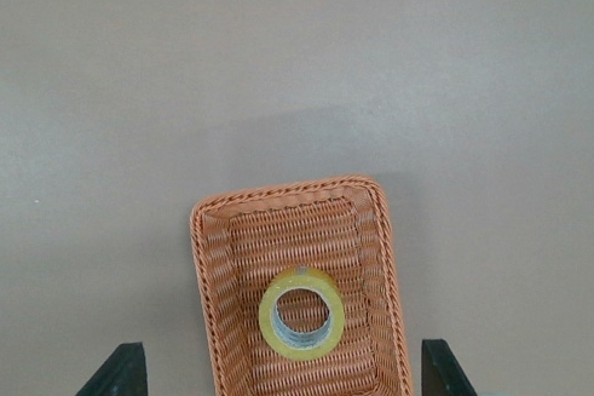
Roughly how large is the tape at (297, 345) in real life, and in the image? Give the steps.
True size: about 11.8 cm
Edges: (301, 267), (301, 360)
Size in pixels = 360 - 267 = 93 px
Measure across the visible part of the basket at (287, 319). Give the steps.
True size: about 24.6 cm
Edges: (207, 331), (400, 303)
Size in pixels = sqrt((400 - 207)^2 + (331 - 303)^2) = 195 px
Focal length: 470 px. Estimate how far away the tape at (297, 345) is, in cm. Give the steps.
Distance from the camera = focal length * true size / size in pixels = 470 * 11.8 / 93 = 59.6 cm
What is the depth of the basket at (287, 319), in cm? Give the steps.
Distance from the camera = focal length * true size / size in pixels = 470 * 24.6 / 195 = 59.3 cm
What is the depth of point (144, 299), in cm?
64.8
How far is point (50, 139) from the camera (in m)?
0.642
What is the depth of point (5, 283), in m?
0.651
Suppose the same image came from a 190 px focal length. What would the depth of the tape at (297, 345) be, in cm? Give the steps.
Distance from the camera = focal length * true size / size in pixels = 190 * 11.8 / 93 = 24.1 cm
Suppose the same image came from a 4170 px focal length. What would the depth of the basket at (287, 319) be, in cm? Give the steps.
Distance from the camera = focal length * true size / size in pixels = 4170 * 24.6 / 195 = 526.1 cm
